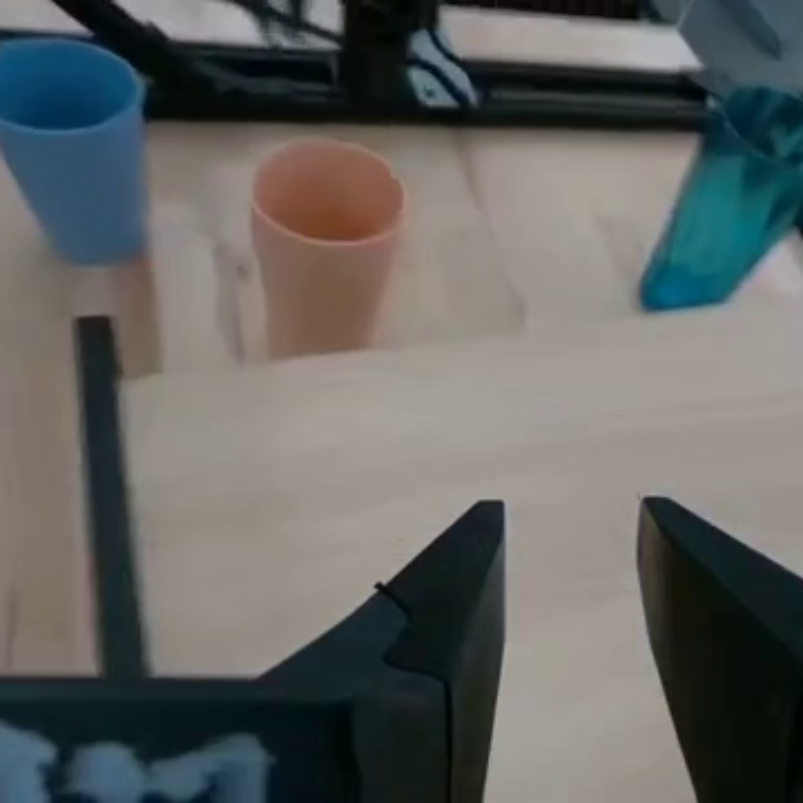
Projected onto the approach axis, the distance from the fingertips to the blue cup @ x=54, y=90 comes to 33.3 cm.
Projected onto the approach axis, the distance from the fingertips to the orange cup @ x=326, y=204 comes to 29.8 cm.
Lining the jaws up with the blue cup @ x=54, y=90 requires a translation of 25.8 cm to the left and 8.0 cm up.
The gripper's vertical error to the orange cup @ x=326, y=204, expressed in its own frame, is 2.2 cm up.
